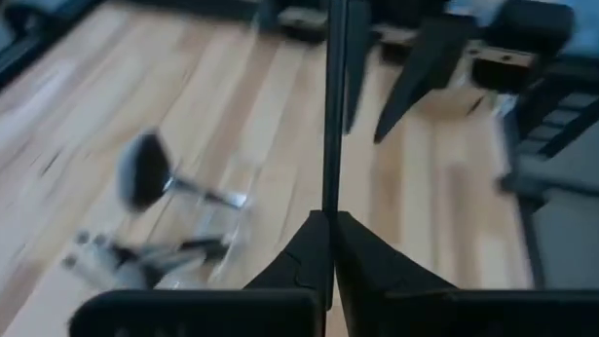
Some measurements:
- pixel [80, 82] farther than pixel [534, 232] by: 114 mm.
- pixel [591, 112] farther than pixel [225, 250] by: 227 mm.
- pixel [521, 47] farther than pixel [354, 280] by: 107 mm.
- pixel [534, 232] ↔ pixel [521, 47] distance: 286 mm.
